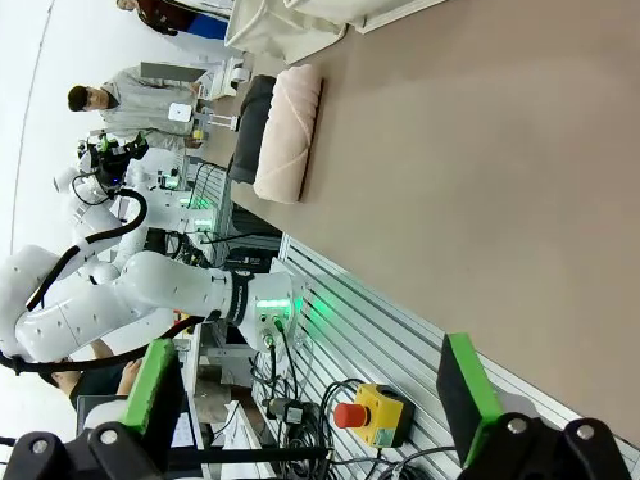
Prompt: Please verify whether the lens is less than 500mm from the spot at (285, 139).
Response: Nope

Prompt: the depth at the spot at (398, 342)?
Response: Roughly 694mm.

Prompt: the spot at (312, 277) or the spot at (411, 135) nearer to camera
Response: The spot at (411, 135) is nearer.

Prompt: which is nearer, the spot at (167, 297) or the spot at (600, 440)
Response: The spot at (600, 440) is closest.

Prompt: If you stretched a string from the spot at (248, 265) straight to the spot at (312, 277), how long would it be?
Response: My estimate is 1173mm.

Prompt: Estimate, in the real 3D scene, the distance from the spot at (167, 297) to the spot at (398, 342).
Response: Around 496mm.

Prompt: What's the camera depth reading for the spot at (248, 265)?
Response: Maybe 2124mm.

Prompt: How much is the distance from the spot at (600, 440) to the spot at (285, 139)?
Response: The distance is about 648mm.

